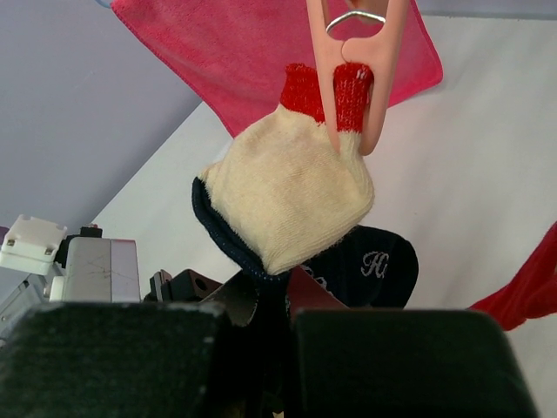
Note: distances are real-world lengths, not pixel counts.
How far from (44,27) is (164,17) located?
11.14 inches

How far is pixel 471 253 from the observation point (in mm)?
342

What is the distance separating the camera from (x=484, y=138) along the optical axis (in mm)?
401

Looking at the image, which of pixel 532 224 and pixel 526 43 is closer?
pixel 532 224

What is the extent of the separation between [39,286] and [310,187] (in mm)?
684

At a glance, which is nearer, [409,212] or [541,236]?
[541,236]

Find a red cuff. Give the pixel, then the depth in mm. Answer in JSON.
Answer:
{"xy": [352, 97], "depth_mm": 89}

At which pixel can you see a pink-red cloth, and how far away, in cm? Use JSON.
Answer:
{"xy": [243, 53], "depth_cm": 39.9}

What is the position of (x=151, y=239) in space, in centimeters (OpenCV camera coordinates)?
(-20.5, 4.9, 54.4)

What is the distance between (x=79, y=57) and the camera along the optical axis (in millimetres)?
548

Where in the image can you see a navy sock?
(374, 265)

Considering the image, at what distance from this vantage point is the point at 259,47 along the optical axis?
15.60 inches

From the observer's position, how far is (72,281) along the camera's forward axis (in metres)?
0.114

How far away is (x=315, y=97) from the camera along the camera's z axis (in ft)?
0.352

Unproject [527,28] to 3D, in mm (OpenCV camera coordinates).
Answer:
(337, -245, 459)

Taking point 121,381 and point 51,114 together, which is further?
point 51,114

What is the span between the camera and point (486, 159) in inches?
15.21

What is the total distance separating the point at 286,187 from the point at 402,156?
38.0 centimetres

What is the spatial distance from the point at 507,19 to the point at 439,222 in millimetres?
341

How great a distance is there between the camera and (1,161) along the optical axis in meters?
0.532
